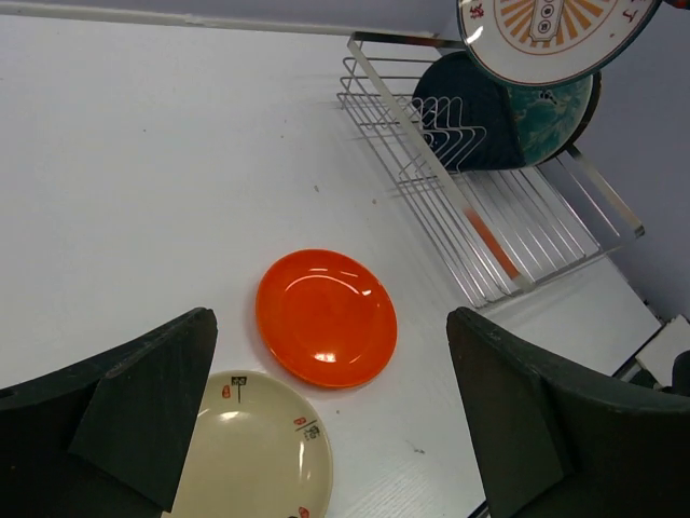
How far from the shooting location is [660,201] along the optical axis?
2.276ft

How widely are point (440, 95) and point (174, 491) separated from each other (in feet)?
2.054

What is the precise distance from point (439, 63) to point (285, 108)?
233mm

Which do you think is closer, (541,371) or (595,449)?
(595,449)

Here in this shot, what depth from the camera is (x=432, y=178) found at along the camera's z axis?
0.635 meters

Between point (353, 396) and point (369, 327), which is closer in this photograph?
point (353, 396)

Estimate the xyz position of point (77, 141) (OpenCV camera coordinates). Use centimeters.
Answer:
(-27.6, -12.5, 42.5)

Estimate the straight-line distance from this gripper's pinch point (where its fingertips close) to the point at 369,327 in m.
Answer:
0.302

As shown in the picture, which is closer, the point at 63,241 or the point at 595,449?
the point at 595,449

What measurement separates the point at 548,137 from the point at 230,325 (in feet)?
1.656

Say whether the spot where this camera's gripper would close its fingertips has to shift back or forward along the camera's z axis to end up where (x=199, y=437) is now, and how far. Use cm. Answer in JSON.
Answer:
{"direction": "forward", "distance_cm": 18.1}

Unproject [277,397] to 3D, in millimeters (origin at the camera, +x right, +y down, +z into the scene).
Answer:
(-62, 115, 367)

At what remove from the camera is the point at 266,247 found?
1.484 feet

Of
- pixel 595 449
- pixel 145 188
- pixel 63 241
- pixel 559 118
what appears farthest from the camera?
pixel 559 118

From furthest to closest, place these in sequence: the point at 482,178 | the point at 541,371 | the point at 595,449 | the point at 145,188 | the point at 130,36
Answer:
1. the point at 482,178
2. the point at 130,36
3. the point at 145,188
4. the point at 541,371
5. the point at 595,449

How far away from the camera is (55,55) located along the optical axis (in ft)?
1.545

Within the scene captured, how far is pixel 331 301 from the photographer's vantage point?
0.446 m

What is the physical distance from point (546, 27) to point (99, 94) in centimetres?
48.7

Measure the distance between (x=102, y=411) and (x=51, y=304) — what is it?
1.061 ft

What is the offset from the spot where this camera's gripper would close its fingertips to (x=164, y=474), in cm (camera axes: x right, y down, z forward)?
(-4.1, 3.8, -4.2)

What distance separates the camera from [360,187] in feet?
1.842

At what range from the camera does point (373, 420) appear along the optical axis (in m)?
0.402

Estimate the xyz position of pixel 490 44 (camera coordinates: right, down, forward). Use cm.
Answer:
(15.6, -24.3, 46.1)

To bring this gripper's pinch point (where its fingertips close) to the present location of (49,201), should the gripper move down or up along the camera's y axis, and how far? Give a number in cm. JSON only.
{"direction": "up", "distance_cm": 7.5}

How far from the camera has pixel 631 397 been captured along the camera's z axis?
6.7cm

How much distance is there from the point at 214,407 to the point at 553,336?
447mm

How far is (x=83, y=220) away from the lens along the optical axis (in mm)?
386
